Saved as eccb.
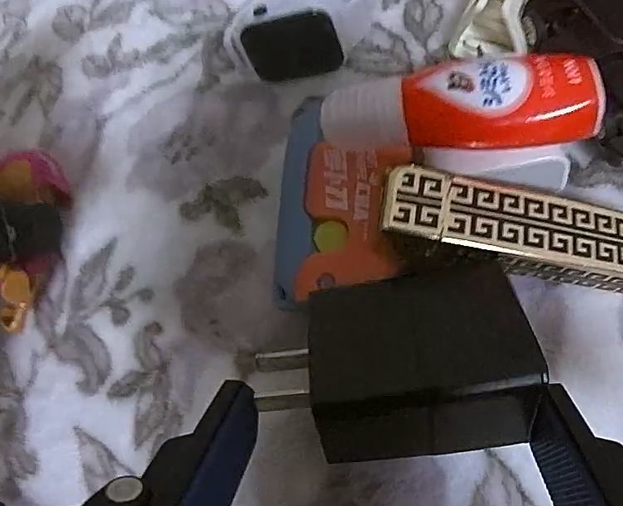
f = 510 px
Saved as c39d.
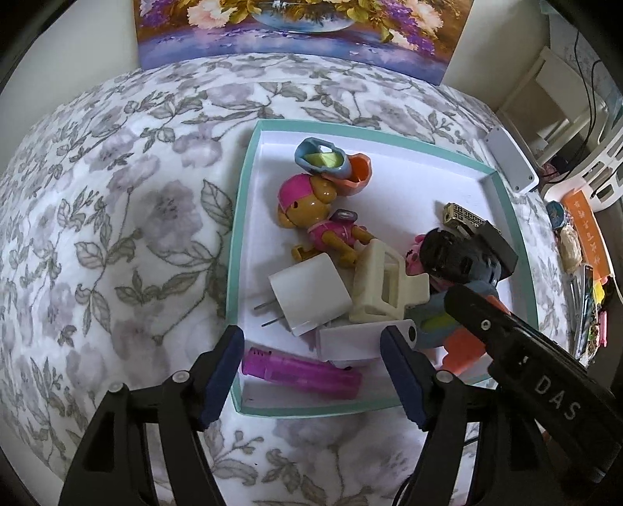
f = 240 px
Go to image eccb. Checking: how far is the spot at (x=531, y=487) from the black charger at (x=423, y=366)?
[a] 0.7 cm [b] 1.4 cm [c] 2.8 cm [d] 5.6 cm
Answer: [d]
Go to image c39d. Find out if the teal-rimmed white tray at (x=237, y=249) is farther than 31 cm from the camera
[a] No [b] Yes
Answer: [a]
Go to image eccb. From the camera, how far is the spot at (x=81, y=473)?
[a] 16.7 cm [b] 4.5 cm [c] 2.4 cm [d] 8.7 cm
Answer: [a]
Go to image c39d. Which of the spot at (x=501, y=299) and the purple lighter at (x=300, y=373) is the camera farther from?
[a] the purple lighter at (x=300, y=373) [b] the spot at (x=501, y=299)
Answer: [b]
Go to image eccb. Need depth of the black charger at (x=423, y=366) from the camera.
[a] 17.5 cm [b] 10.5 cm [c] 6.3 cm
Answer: [b]
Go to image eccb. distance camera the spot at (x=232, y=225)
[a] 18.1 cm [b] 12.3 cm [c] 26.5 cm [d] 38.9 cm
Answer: [a]
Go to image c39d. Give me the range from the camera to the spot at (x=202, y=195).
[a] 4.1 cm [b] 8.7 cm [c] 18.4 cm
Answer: [c]
